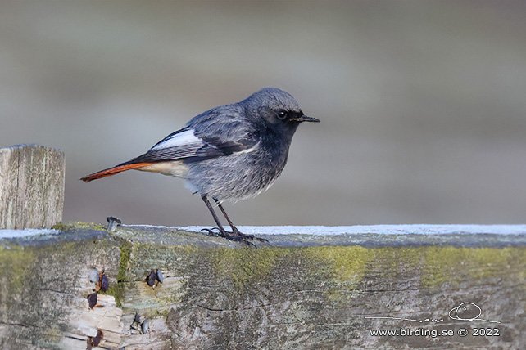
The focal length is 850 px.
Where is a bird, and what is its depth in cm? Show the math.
Pixel: (226, 151)
Edge pixels: (83, 181), (316, 118)
Size in the image = √((316 - 83)² + (181 - 118)²) = 241 px
Actual size ≈ 13.6 cm
Depth = focal length · actual size / size in the image = 850 · 13.6 / 241 = 48.0 cm
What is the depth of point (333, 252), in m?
0.369
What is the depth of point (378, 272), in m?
0.372
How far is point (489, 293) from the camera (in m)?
0.376
